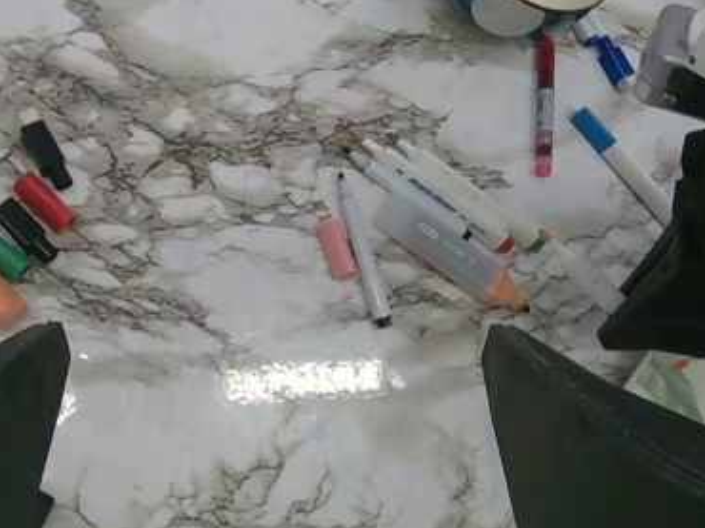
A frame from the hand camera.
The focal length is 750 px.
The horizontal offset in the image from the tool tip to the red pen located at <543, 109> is 6 inches right.
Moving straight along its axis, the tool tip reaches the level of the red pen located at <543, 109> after 11 inches.
